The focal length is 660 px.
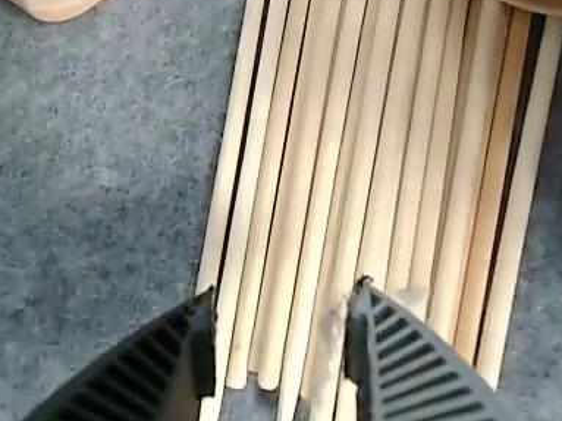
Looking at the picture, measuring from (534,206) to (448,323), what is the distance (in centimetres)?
4.0

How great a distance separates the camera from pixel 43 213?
19.4cm

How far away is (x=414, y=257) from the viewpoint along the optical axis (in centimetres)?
18.1

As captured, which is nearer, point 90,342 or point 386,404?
point 386,404

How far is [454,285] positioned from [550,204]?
3.5 cm

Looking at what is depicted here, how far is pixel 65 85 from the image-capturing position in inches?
7.96

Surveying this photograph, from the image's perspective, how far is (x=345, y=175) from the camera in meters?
0.189

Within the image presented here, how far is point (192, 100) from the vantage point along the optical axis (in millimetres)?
197

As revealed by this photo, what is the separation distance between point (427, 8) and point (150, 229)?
4.08 inches

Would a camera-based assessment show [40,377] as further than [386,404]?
Yes

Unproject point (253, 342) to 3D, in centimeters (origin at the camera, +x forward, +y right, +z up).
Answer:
(18.1, -0.8, -3.6)

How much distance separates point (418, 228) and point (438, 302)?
0.021 meters

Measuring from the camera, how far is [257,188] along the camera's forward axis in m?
0.190

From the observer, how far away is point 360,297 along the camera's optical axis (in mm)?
127

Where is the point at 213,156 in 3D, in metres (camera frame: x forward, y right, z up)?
(0.193, -0.020, 0.016)

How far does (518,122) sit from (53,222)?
13.6 centimetres

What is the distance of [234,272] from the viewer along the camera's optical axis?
0.184m

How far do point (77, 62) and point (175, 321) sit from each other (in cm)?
11.4

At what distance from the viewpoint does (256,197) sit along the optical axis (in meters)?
0.190

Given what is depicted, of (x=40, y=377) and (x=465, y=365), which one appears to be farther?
(x=40, y=377)

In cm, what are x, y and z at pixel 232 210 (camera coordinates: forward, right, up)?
(19.0, -1.4, 0.0)
